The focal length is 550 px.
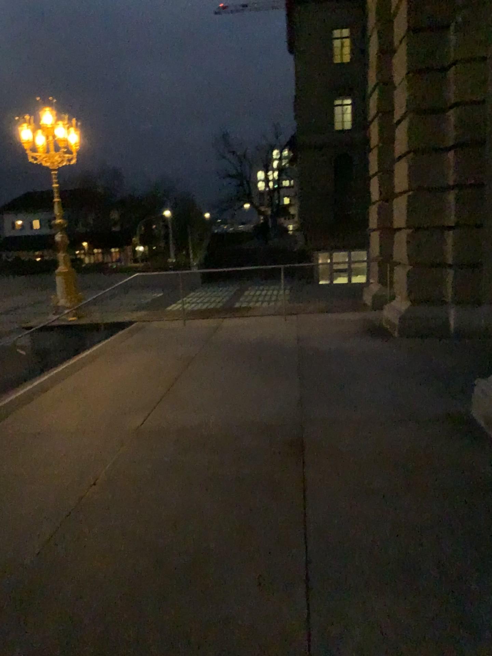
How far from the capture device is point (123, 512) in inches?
122

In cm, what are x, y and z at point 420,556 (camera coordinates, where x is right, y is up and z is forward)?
(82, -110, 256)

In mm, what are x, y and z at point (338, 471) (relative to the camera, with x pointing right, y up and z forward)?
(594, -959, 3477)

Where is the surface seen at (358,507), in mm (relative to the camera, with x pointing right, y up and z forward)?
(629, -1031, 3021)

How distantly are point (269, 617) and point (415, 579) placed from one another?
0.68 metres

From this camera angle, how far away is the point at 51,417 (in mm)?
4816

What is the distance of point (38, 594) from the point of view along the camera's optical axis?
2439 mm

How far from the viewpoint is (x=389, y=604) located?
2256mm

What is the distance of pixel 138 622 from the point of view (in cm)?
223

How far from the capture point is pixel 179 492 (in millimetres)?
3328

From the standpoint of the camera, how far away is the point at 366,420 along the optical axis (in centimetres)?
433

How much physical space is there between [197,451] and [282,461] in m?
0.63

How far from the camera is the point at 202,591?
240 centimetres

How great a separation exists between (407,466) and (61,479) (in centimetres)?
224

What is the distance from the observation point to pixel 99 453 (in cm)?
396

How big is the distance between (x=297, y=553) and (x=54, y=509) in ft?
4.83
